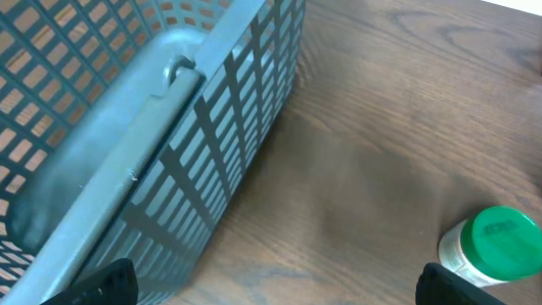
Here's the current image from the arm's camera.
the spot at pixel (189, 182) range from camera	22.9 centimeters
the spot at pixel (384, 83) camera depth	48.3 centimeters
distance camera to the spot at pixel (120, 169)	13.6 centimeters
